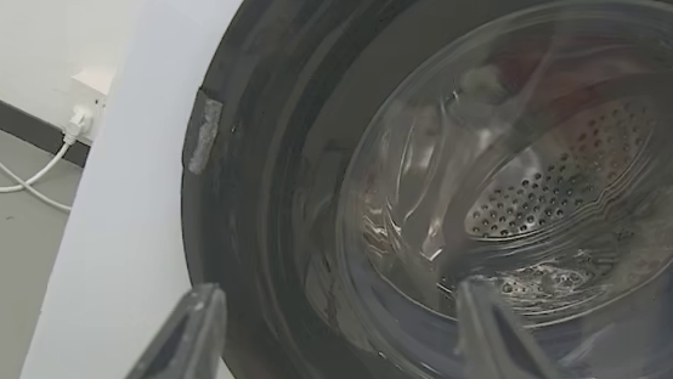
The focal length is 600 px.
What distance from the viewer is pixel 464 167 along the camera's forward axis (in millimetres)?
452

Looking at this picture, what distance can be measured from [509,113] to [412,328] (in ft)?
0.635

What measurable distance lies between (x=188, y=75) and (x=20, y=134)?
0.864 metres

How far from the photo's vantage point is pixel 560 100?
0.416 metres

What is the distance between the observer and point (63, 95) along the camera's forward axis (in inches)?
41.98

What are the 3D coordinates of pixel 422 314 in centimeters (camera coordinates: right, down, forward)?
(7.4, 10.7, 50.4)

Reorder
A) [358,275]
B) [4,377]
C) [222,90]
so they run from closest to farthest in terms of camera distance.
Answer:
[222,90]
[358,275]
[4,377]

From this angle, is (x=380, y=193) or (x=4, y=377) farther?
(x=4, y=377)

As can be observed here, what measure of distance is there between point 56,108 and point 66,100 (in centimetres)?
2.8

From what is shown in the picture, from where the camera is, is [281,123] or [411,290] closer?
[281,123]

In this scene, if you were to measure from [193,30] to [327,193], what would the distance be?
0.431 feet

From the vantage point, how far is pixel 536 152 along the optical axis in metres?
0.444

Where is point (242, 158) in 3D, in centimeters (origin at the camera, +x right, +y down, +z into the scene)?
(-5.8, -1.9, 37.8)

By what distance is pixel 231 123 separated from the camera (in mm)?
367

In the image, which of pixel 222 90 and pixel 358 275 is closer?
pixel 222 90

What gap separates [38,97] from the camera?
1.074 meters

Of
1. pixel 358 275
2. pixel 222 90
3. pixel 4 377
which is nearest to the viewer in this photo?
pixel 222 90

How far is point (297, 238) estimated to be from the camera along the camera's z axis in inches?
16.49

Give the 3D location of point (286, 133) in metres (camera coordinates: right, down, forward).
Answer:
(-0.031, -0.034, 0.376)

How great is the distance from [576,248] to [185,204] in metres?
0.310

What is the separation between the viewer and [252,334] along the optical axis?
1.421 feet

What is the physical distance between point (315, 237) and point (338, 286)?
54 mm

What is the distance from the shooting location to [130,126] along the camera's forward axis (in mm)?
405
